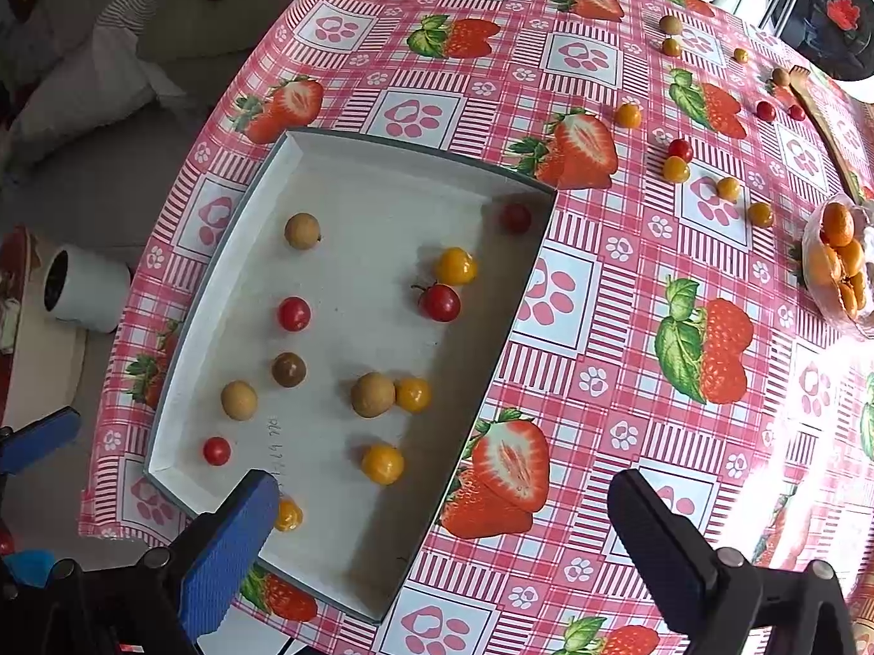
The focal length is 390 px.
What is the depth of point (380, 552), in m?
0.236
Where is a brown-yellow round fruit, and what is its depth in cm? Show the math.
Position in the image: (372, 391)
Opposite edges: (373, 372), (373, 417)
Size in pixels = 417 - 372 = 45 px
Real size ≈ 2.7 cm
Distance = focal length × real size / size in pixels = 390 × 2.7 / 45 = 23.4 cm
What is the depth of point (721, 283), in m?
0.233
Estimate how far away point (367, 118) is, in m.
0.280
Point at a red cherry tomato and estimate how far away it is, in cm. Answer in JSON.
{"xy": [293, 310], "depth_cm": 24.1}
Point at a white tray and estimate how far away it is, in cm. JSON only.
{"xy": [389, 204], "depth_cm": 26.3}
